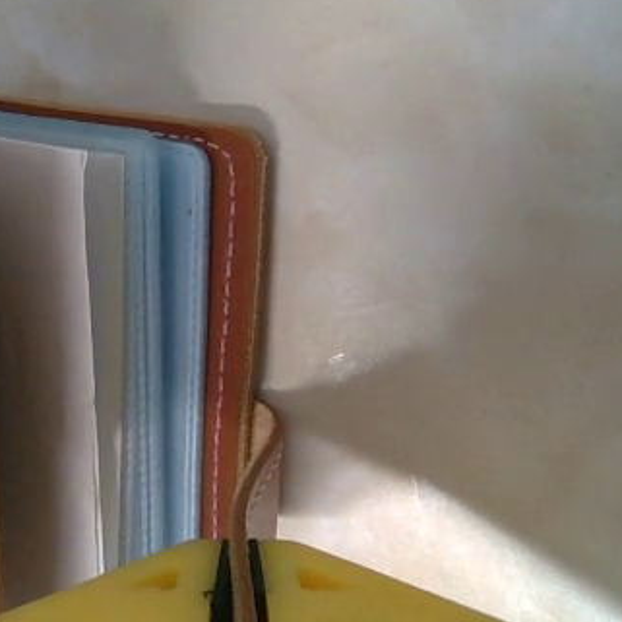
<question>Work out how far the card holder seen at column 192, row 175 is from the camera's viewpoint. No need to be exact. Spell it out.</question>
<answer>ten centimetres</answer>
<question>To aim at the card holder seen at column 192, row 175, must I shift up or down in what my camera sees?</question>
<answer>up</answer>
